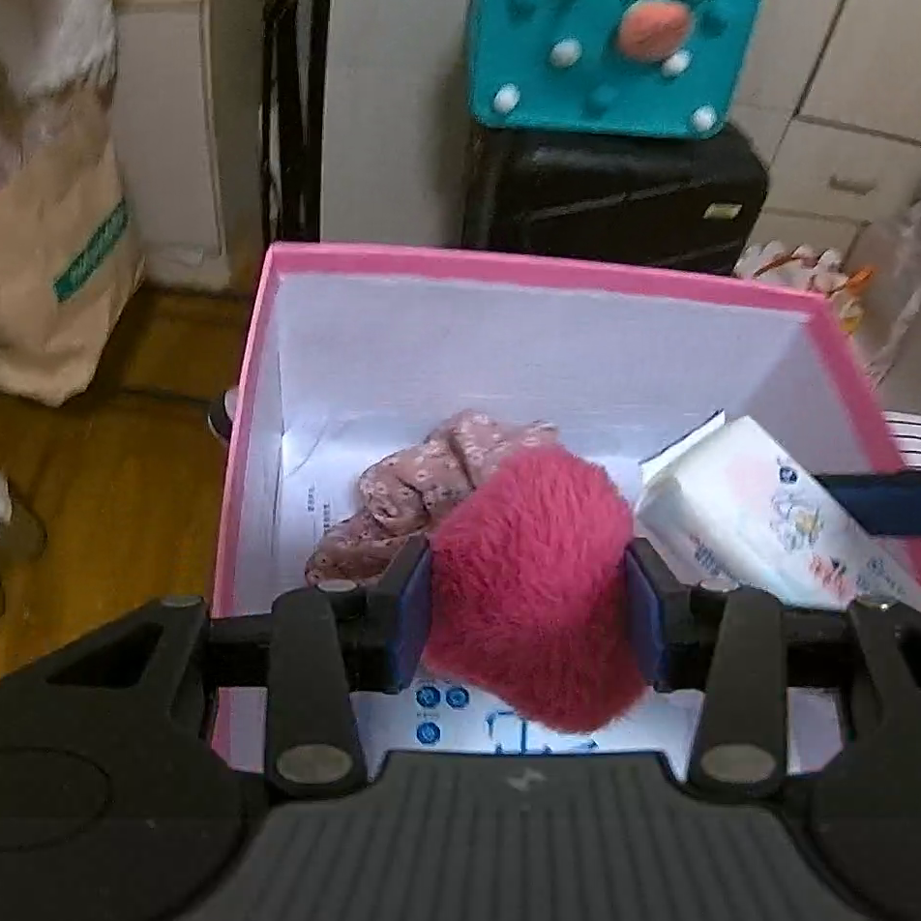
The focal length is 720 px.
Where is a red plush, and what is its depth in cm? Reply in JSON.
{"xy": [526, 559], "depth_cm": 13.7}
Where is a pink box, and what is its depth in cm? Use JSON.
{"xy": [371, 345], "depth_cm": 24.5}
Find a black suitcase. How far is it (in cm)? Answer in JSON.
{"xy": [591, 197], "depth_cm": 76.6}
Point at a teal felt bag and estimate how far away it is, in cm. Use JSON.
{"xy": [591, 31], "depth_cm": 64.8}
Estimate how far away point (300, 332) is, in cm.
23.6
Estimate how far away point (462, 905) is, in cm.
4.0
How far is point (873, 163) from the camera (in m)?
1.064
